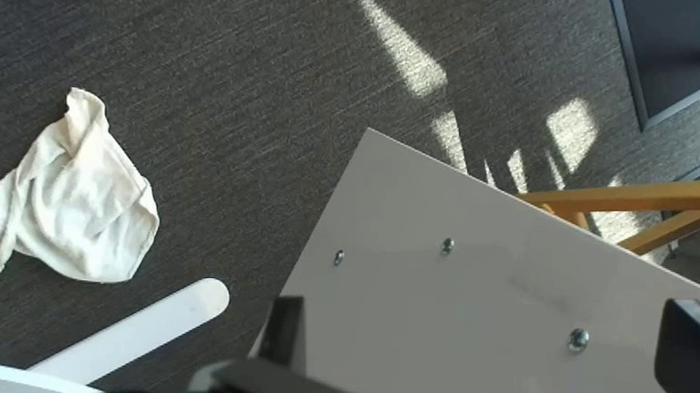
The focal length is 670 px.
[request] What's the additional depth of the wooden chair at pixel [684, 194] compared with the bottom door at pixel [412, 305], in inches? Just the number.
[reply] 32.1
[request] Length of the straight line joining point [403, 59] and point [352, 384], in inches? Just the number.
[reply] 42.0
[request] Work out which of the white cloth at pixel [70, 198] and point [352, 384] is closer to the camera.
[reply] point [352, 384]
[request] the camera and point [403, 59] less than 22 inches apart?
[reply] No.
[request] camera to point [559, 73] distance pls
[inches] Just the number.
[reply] 58.1
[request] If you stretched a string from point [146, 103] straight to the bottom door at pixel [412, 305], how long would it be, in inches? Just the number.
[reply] 38.3
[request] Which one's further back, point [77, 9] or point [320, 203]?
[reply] point [320, 203]
